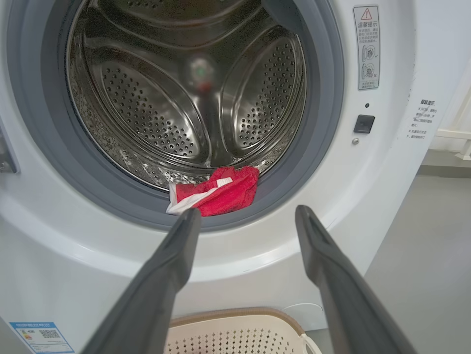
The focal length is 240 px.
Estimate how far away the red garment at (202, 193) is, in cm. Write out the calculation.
Real size: about 12.2 cm
Edge pixels: (170, 198), (256, 186)
Apparent size = sqrt((256 - 170)^2 + (198 - 186)^2) = 87 px
Distance from the camera = focal length * real size / apparent size = 240 * 12.2 / 87 = 33.7 cm
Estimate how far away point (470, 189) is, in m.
1.253
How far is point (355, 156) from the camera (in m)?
0.308
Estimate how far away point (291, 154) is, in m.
0.316
